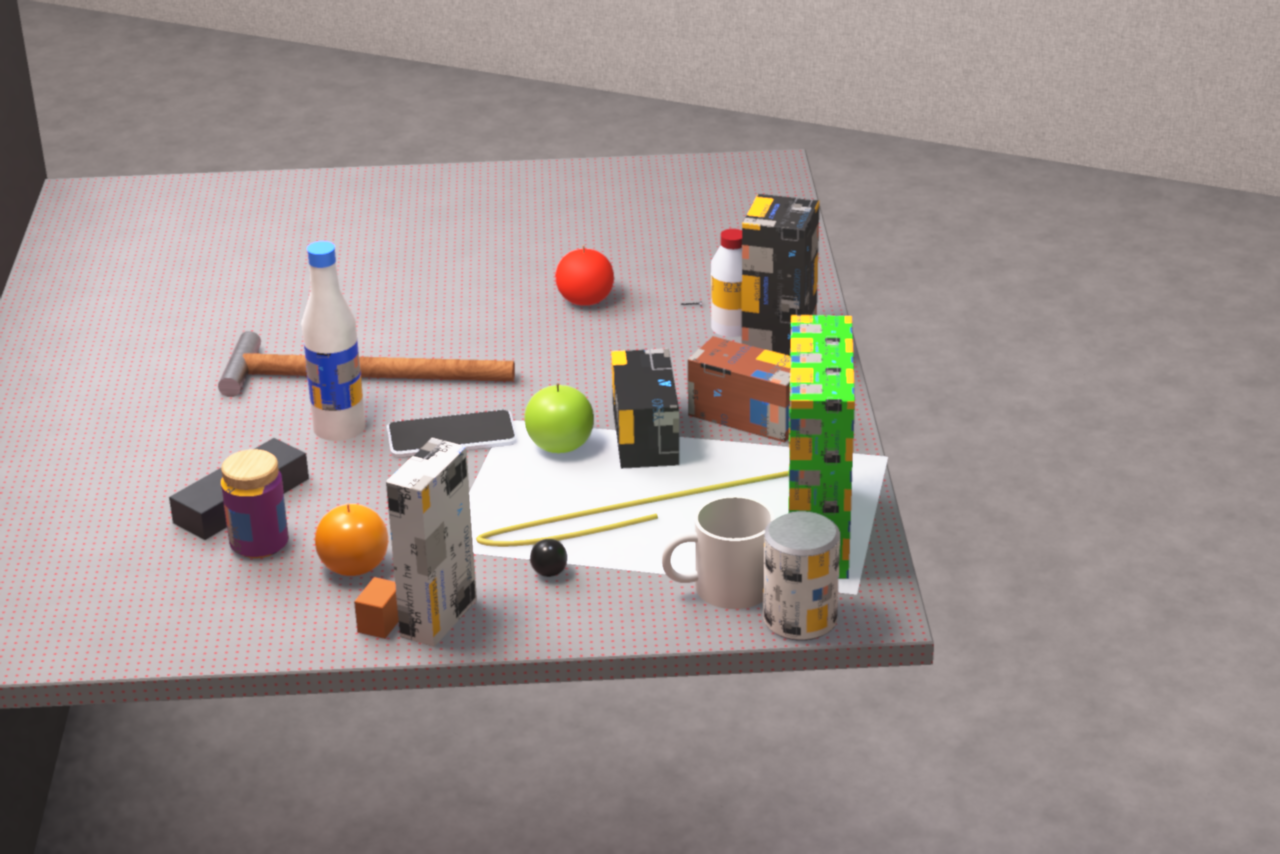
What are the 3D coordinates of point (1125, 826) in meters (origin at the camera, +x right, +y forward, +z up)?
(0.624, 3.002, -0.513)

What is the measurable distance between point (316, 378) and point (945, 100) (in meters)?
2.374

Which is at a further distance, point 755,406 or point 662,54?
point 662,54

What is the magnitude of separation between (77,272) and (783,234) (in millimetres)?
954

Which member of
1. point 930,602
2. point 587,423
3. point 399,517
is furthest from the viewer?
point 930,602

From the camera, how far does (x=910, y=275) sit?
4.270m

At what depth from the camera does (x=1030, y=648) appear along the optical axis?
332.2cm

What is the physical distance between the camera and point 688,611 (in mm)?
2363

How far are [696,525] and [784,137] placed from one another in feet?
8.348

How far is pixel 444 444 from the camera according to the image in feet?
7.512

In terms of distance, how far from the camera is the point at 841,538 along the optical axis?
2.377 metres

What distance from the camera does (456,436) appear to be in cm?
263.7

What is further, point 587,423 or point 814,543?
point 587,423

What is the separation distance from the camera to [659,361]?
2.634 m

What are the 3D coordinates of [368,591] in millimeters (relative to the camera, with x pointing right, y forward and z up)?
(-271, 2335, -164)

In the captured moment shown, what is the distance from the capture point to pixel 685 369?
109.05 inches

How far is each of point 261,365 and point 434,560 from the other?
0.579 meters
